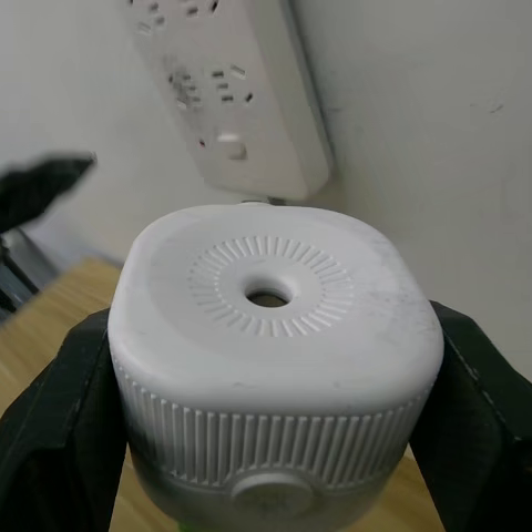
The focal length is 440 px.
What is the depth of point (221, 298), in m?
0.08
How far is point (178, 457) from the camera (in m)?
0.07
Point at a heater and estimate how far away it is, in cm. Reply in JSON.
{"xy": [270, 310], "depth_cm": 7.5}
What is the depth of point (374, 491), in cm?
7.6
